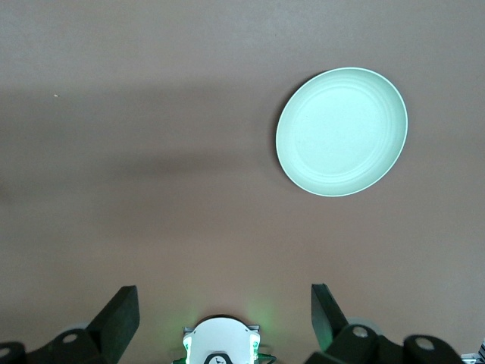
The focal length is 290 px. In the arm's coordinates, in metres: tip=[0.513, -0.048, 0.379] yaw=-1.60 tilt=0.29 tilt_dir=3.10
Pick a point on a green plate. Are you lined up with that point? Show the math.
Green plate: pixel (342, 132)
Going straight down, the gripper lands at: (236, 130)
Error right in the picture ≈ 0.184 m
Error up in the picture ≈ -0.003 m
Picture right, in the arm's axes = (cos(yaw), sin(yaw)) = (cos(-1.60), sin(-1.60)) = (-0.029, -1.000)
Picture up, in the arm's axes = (-sin(yaw), cos(yaw)) = (1.000, -0.029)
Move = error right * picture right + error up * picture up = 0.184 * (-0.029, -1.000) + (-0.003) * (1.000, -0.029) = (-0.008, -0.184) m
New position = tip + move = (0.513, -0.048) + (-0.008, -0.184) = (0.505, -0.232) m
Distance to move = sqrt((-0.008)^2 + (-0.184)^2) = 0.184 m
Lined up (within 0.02 m)? 0.184 >= 0.02, so no
